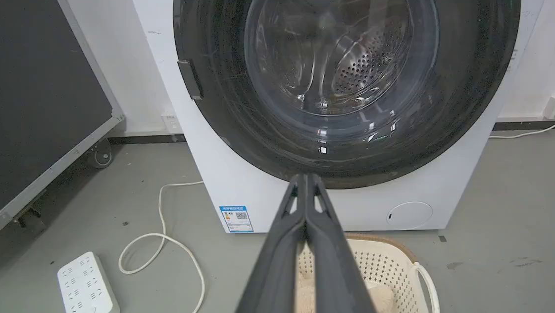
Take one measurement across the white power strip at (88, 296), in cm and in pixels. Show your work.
Physical size: about 10.8 cm
Endpoints: (64, 307), (109, 287)
Apparent size = sqrt((109 - 64)^2 + (307 - 287)^2) = 49 px
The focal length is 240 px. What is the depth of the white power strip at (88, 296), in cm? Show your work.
Distance = focal length * physical size / apparent size = 240 * 10.8 / 49 = 52.9 cm
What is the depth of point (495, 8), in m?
0.30
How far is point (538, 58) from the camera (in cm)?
86.2
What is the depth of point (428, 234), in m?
0.68
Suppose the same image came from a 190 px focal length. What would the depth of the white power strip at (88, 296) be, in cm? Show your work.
Distance = focal length * physical size / apparent size = 190 * 10.8 / 49 = 41.9 cm
